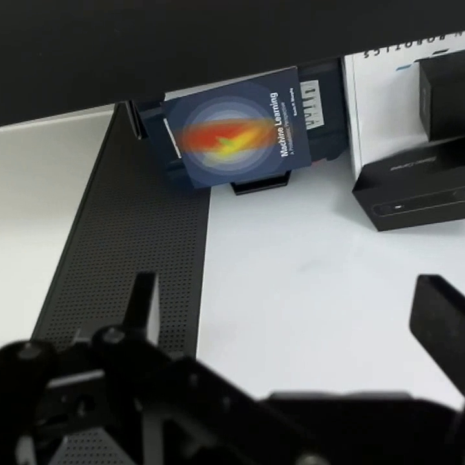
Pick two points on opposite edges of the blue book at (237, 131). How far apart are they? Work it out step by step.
Real size ≈ 23.8 cm
Edges: (175, 147), (303, 116)
Size in pixels = sqrt((303 - 175)^2 + (147 - 116)^2) = 132 px
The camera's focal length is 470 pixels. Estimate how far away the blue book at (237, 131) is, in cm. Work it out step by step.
Distance from the camera = focal length * real size / size in pixels = 470 * 23.8 / 132 = 84.7 cm
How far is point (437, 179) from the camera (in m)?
0.72
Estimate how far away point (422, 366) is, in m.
0.69
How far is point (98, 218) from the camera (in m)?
1.06
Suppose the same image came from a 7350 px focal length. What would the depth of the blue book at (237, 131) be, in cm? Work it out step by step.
Distance from the camera = focal length * real size / size in pixels = 7350 * 23.8 / 132 = 1325.2 cm
